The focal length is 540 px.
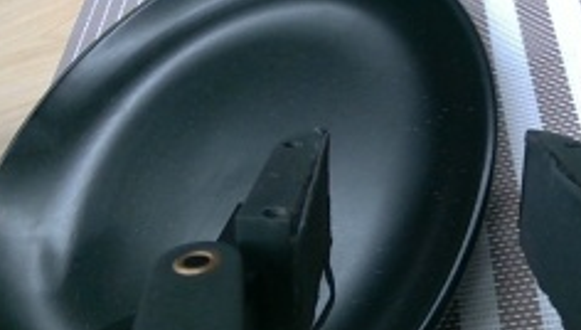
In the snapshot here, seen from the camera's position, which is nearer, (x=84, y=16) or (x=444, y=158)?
(x=444, y=158)

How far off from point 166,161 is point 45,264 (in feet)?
0.200

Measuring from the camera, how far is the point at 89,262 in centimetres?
23.1

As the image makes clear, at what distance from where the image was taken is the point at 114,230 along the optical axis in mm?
233

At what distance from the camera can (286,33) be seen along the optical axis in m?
0.234

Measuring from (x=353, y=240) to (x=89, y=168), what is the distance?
0.135 m

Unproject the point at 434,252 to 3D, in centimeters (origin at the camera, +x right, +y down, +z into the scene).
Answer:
(4.1, 2.5, 14.7)

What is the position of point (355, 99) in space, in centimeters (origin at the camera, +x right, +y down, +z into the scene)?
(2.5, -2.5, 20.1)

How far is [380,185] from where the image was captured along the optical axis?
7.17 inches

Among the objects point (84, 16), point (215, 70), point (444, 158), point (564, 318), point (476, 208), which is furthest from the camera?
point (84, 16)

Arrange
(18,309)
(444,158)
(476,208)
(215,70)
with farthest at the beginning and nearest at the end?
1. (215,70)
2. (18,309)
3. (444,158)
4. (476,208)

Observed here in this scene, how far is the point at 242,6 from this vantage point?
24.9 cm

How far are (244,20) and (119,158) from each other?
3.25 inches

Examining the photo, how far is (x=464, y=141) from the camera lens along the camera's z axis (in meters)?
0.154

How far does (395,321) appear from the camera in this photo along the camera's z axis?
0.146 meters

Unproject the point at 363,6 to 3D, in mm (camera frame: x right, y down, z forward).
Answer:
(30, -64, 212)

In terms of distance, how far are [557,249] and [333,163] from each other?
11.9cm

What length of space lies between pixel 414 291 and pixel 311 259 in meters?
0.072

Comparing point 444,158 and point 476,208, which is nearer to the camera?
point 476,208

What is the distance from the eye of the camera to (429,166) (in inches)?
6.65

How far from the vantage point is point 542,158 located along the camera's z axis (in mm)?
84

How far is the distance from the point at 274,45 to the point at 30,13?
22.9 centimetres

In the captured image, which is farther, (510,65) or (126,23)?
(126,23)
